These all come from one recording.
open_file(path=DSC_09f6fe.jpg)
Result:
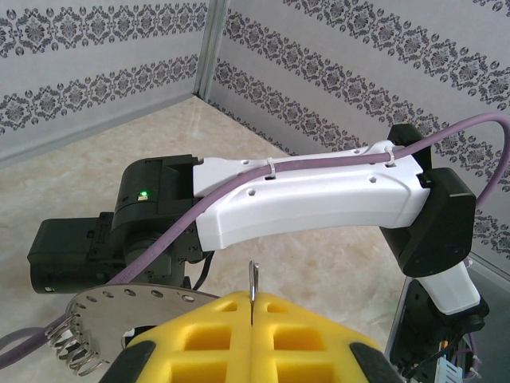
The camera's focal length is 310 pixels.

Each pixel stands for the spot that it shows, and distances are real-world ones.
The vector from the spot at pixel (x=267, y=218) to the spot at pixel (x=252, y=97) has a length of 72.9 cm.
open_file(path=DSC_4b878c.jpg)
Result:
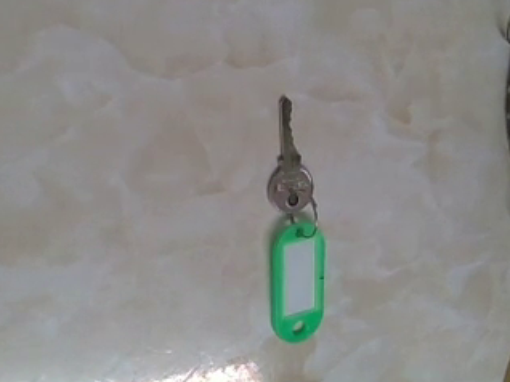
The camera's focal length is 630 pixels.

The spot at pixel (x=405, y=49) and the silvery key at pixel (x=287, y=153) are 6.5 cm apart.
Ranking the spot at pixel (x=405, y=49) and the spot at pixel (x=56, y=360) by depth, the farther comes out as the spot at pixel (x=405, y=49).
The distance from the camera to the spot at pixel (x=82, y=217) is 20.0 cm.
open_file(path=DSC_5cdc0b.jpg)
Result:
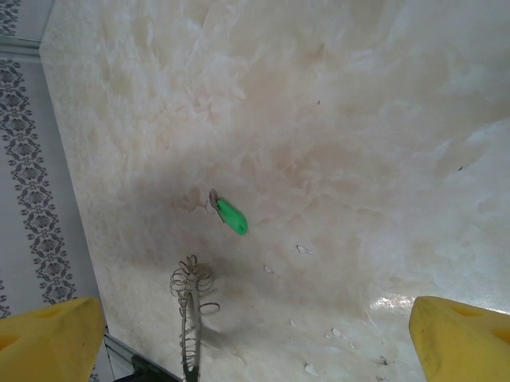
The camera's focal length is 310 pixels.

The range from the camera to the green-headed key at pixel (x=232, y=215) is 31.8 cm.
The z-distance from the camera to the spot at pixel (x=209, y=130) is 32.6 cm.
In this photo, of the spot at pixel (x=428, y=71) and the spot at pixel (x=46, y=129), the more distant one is the spot at pixel (x=46, y=129).
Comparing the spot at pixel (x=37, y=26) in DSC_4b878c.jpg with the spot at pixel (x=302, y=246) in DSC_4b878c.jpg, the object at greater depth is the spot at pixel (x=302, y=246) in DSC_4b878c.jpg.
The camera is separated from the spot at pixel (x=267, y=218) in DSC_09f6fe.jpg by 24.2 cm.
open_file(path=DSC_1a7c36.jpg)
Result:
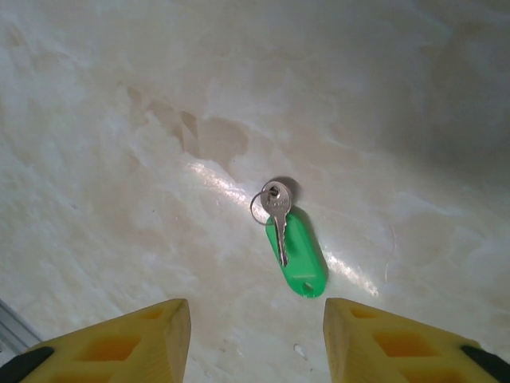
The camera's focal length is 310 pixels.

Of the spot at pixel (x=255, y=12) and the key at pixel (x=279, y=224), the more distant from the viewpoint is the key at pixel (x=279, y=224).
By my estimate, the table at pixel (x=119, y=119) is 17.9 cm from the camera.
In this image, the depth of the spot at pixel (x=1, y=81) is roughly 20.8 cm.
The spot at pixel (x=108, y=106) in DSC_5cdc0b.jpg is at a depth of 50.3 cm.
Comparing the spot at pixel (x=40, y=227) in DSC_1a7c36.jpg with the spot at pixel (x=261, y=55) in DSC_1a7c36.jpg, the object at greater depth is the spot at pixel (x=40, y=227) in DSC_1a7c36.jpg.
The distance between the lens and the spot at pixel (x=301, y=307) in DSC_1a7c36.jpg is 17.1 cm.
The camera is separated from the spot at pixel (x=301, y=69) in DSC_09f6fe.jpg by 79.2 cm.
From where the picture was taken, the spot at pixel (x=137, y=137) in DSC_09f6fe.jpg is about 71.7 cm away.
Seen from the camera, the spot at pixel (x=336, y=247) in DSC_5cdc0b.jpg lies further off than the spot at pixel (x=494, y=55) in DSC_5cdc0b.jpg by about 8.8 cm.
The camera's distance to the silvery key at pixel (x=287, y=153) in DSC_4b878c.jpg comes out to 23.4 cm.
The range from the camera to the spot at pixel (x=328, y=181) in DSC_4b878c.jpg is 24.6 cm.
